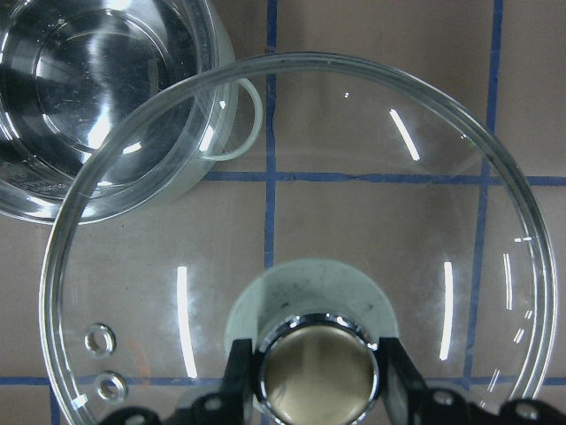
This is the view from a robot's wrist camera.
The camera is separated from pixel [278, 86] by 43.5 cm.
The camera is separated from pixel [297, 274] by 16.0 cm.
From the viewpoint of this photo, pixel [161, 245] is 45.5 cm away.
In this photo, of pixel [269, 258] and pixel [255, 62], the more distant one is pixel [269, 258].
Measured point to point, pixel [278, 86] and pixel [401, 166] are 15.9 cm apart.
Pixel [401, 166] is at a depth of 45.0 cm.
